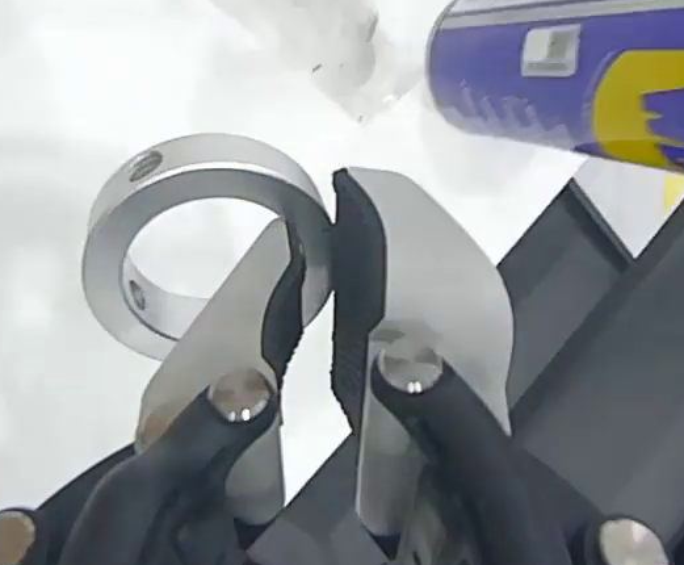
- real distance the spray can seen at x=649, y=59 to point x=248, y=310: 13 cm.
- point x=452, y=206 observed depth: 28 cm.
- more distant of the spray can seen at x=649, y=59 / point x=579, y=411: Point x=579, y=411.
- farther from lens, point x=75, y=268 or point x=248, y=310: Point x=75, y=268.
